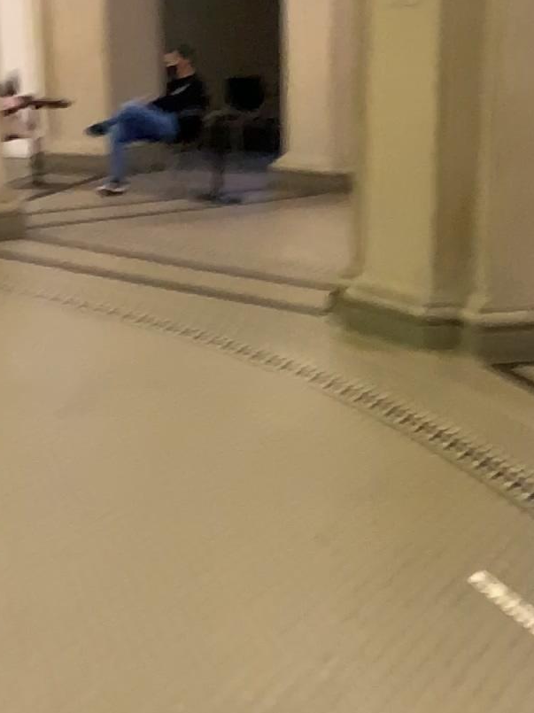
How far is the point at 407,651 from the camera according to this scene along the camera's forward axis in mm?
3390

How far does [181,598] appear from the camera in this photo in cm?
371

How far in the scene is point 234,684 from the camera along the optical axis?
10.6 feet

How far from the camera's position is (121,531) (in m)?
4.17

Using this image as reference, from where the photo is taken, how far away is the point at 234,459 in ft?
15.7
